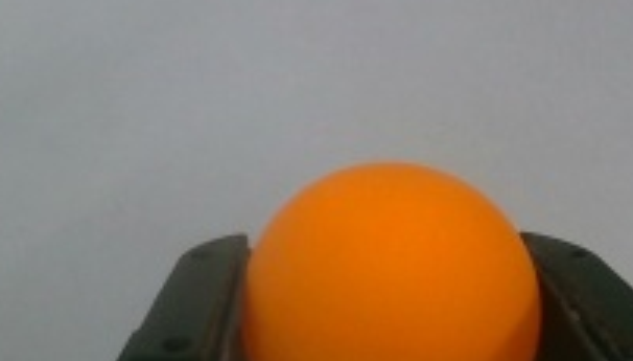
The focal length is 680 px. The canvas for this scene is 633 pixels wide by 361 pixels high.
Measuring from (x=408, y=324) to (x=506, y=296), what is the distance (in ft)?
0.04

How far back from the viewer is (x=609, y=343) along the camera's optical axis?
61mm

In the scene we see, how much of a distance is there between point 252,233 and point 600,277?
0.15 meters

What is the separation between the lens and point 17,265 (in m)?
0.19

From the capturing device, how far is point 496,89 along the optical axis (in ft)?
0.89

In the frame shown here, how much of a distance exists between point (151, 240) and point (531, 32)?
0.18 metres

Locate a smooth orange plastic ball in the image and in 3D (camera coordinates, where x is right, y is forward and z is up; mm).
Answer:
[390, 306], at (7, 66, -12)

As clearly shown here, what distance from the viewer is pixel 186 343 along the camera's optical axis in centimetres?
7.3

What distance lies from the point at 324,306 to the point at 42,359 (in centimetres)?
13.7

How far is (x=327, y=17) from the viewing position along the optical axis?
0.896 ft

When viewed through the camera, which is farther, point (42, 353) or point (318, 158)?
point (318, 158)

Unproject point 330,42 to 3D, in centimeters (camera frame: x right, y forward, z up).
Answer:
(0.5, 26.6, 5.2)

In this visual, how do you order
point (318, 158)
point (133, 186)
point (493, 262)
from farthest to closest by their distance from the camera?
point (318, 158) → point (133, 186) → point (493, 262)

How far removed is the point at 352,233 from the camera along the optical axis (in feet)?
0.23

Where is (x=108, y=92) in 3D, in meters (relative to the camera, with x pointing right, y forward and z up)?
(-0.070, 0.231, 0.029)

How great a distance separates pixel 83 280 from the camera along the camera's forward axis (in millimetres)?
192

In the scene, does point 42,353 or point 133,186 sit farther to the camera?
point 133,186

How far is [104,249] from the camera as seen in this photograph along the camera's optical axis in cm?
19.9
